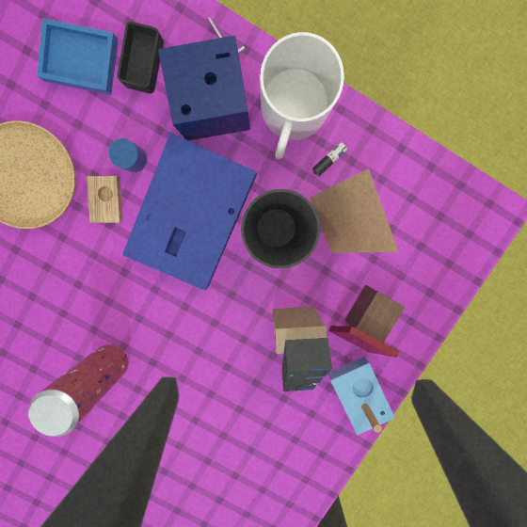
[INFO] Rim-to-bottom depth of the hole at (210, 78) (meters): 0.023 metres
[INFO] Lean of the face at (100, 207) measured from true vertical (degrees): 90 deg
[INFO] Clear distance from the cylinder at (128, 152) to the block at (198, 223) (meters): 0.024 metres
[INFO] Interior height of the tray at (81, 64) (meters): 0.008 metres
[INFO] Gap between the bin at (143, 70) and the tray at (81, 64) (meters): 0.014 metres
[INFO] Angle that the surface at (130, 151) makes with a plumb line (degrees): 90 deg
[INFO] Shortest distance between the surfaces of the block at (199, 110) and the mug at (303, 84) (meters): 0.018 metres
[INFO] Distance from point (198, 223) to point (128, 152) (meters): 0.122 metres
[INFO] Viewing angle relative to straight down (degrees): 7 deg
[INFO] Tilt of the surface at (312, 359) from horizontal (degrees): 35 deg
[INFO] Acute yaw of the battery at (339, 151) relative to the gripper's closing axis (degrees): 42 deg
